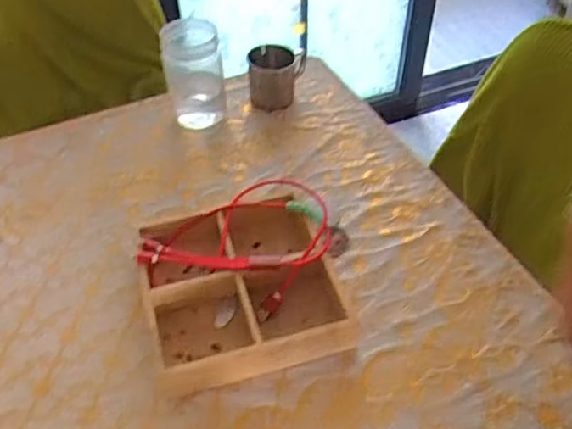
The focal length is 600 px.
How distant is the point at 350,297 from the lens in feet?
2.202

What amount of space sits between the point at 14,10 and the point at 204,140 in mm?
641

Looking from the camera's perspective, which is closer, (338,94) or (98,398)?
(98,398)

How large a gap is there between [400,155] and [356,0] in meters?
1.146

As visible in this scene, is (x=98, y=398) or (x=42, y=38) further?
(x=42, y=38)

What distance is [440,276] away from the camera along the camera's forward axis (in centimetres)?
68.6

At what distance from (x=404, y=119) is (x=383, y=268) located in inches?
57.52

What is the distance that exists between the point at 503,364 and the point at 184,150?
0.500 m

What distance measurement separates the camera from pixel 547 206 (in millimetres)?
923

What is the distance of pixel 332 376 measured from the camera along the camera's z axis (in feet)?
1.983

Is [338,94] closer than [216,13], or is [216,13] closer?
[338,94]

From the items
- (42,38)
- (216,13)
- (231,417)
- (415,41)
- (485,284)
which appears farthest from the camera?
(415,41)

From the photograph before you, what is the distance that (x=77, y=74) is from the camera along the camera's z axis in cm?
135.6

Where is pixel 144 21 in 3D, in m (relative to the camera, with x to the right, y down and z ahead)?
(-0.306, -0.418, 1.293)

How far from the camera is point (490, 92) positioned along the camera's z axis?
849 mm

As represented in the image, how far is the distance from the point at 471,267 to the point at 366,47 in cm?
146.6

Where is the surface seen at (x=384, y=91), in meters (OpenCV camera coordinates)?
(0.355, -0.447, 2.162)

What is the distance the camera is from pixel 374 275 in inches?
27.20

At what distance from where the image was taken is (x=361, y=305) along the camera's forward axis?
66.3 centimetres

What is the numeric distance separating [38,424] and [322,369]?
280 mm

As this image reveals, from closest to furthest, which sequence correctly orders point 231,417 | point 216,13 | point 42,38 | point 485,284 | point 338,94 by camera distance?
point 231,417 < point 485,284 < point 338,94 < point 42,38 < point 216,13

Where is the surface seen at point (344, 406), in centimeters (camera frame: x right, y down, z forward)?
(5.7, 18.6, 57.9)

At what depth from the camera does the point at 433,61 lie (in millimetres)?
2397
